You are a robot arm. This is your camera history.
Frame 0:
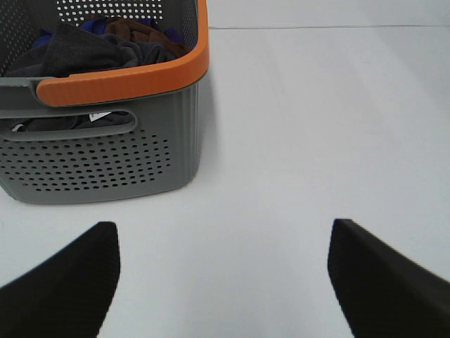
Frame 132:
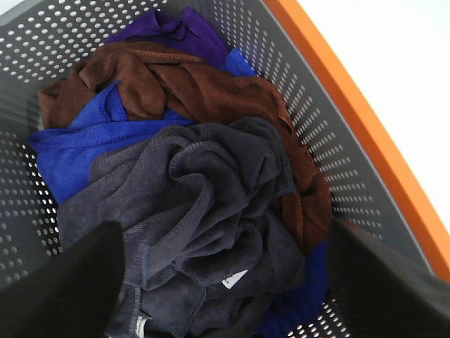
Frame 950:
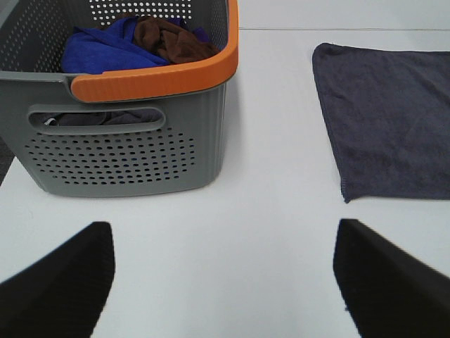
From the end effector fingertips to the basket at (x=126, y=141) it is 24.7 centimeters.
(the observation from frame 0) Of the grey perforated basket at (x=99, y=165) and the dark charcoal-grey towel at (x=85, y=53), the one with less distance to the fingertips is the grey perforated basket.
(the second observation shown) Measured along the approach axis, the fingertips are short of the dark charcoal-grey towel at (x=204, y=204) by 13.1 centimeters.
